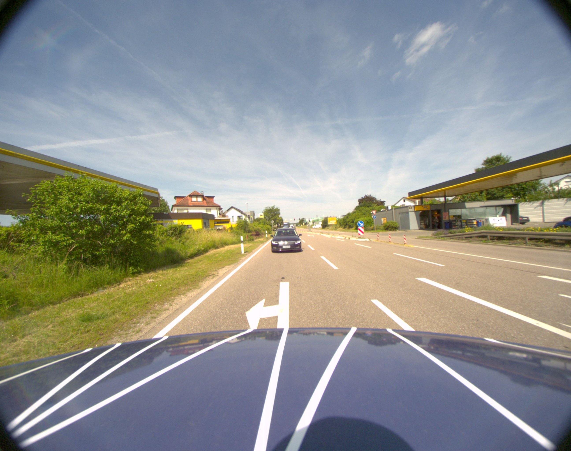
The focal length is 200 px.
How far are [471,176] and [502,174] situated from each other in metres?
3.07

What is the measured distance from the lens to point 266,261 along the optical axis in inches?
387

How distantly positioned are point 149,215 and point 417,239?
20848 millimetres

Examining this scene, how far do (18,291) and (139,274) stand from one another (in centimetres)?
263

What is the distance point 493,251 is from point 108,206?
17368mm

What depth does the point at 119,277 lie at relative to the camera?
21.3ft

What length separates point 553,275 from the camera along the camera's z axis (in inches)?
233

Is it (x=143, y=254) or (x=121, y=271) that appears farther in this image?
(x=143, y=254)

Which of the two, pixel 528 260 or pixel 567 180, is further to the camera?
pixel 567 180

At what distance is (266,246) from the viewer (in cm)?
1683

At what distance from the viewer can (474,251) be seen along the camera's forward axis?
10.7 meters

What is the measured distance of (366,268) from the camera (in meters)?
7.47

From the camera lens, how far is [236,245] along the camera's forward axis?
1850cm

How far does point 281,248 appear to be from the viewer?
1144 centimetres

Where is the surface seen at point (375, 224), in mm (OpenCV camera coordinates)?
(17161, -712, 38940)

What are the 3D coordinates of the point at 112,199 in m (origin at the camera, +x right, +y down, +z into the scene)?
(-5.62, -0.91, 6.49)

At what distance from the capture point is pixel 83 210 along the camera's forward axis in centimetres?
596

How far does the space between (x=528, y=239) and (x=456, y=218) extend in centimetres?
2595

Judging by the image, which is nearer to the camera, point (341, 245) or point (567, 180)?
point (341, 245)

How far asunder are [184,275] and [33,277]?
11.6 feet

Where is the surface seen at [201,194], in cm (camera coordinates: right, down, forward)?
(-1841, -714, 4351)

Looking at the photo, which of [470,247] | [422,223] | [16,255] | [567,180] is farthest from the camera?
[567,180]

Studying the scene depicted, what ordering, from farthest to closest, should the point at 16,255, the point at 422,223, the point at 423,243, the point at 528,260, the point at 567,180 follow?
the point at 567,180 → the point at 422,223 → the point at 423,243 → the point at 528,260 → the point at 16,255
